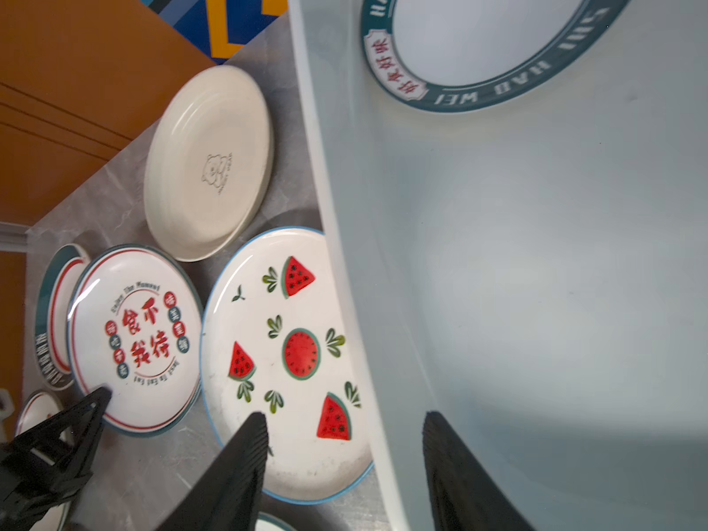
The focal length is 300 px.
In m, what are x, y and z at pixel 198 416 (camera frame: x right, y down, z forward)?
(-0.169, 0.152, 0.320)

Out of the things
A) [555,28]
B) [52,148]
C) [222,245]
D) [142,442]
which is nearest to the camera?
[555,28]

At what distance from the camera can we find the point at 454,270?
21.0cm

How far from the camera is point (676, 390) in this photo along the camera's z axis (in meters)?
0.159

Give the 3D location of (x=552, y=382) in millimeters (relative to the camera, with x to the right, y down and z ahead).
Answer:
(117, 65, 182)

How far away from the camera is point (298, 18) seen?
0.175 m

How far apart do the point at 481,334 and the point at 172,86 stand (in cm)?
45.6

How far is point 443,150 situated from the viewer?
219 millimetres

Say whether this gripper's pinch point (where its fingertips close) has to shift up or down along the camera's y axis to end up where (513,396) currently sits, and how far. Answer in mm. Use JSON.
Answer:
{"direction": "down", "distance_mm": 28}

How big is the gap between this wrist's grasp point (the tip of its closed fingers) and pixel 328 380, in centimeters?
16.4

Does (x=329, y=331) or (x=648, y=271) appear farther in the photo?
(x=329, y=331)

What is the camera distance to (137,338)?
0.366 m

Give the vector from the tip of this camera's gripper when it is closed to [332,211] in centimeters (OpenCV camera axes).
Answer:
(-0.7, -7.4, 5.7)

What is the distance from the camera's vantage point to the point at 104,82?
35.4cm

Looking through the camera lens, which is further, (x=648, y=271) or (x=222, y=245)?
(x=222, y=245)

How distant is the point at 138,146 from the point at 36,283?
0.360 meters

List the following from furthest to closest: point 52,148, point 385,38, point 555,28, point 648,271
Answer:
1. point 52,148
2. point 385,38
3. point 555,28
4. point 648,271

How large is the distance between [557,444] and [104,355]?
486 millimetres

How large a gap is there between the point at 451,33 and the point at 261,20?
233 mm

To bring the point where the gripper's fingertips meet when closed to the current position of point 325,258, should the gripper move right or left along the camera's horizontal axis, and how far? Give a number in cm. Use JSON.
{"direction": "left", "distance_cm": 2.2}

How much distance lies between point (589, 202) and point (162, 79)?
18.39 inches

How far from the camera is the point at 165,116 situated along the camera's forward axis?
344 mm

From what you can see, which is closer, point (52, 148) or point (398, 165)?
point (398, 165)

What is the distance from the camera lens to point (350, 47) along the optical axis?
8.71 inches

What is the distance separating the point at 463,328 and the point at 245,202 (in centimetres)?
23.5

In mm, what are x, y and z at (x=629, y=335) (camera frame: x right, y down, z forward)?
(150, 35, 168)

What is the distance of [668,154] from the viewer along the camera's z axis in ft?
0.545
